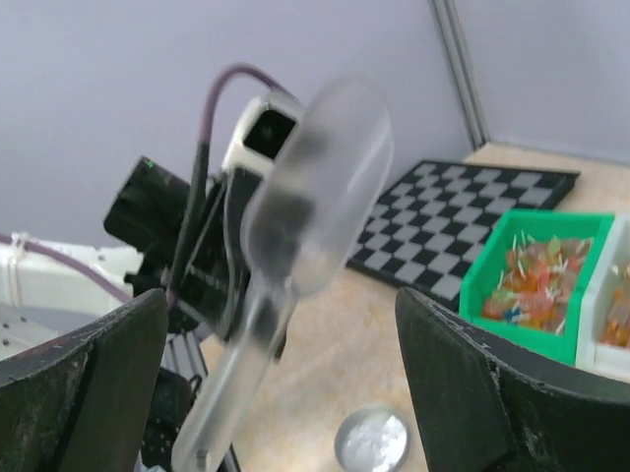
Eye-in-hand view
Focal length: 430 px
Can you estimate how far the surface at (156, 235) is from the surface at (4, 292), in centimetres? 14.7 centimetres.
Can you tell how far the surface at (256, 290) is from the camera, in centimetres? 21.9 centimetres.
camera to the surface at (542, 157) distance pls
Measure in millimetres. 786 millimetres.
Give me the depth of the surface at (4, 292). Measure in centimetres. 35.6 centimetres.
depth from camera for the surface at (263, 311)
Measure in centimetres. 21.6 centimetres.
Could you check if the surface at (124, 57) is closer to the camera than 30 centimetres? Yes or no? No.
